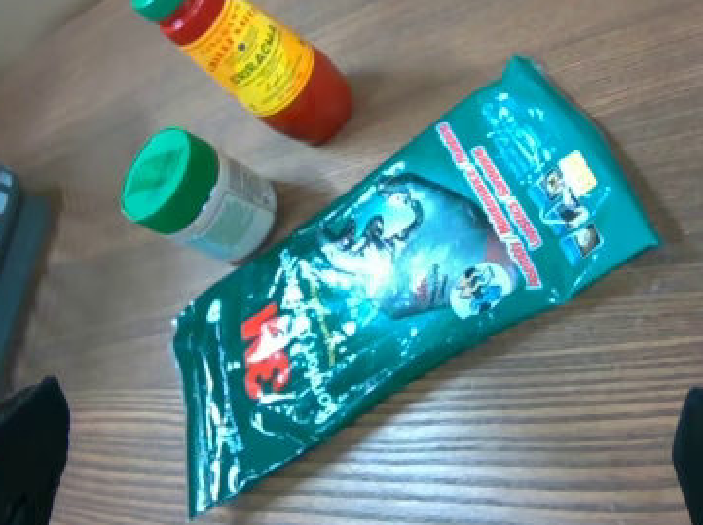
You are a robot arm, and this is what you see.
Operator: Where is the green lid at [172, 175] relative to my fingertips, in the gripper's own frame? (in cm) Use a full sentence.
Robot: The gripper should go 12.2 centimeters left, 8.1 centimeters down and 27.6 centimeters forward.
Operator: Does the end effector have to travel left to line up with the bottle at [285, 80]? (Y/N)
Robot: Y
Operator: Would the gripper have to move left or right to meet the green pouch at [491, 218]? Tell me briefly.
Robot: Right for the green pouch at [491, 218].
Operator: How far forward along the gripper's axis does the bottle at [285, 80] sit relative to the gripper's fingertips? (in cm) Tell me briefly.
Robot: Still 31.1 centimeters.
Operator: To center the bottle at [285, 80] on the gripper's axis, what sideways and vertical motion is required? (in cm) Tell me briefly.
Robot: Move 5.5 centimeters left and 3.1 centimeters down.
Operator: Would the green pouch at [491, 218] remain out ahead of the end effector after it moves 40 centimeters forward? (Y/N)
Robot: N
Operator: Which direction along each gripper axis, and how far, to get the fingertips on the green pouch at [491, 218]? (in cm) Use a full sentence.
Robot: It's 6.0 centimeters right, 7.7 centimeters down and 21.4 centimeters forward in the gripper's frame.
